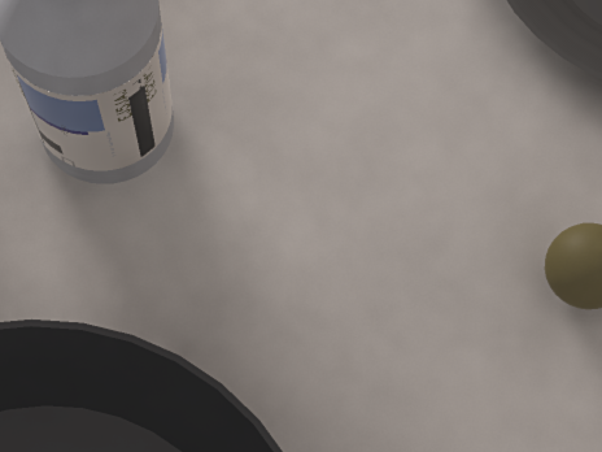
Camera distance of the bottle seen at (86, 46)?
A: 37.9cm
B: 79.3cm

A

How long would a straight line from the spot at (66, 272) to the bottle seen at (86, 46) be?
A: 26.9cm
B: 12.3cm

B

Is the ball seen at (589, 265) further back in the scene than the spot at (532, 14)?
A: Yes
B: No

B

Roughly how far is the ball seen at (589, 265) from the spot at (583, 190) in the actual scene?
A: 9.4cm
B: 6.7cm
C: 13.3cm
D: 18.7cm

B

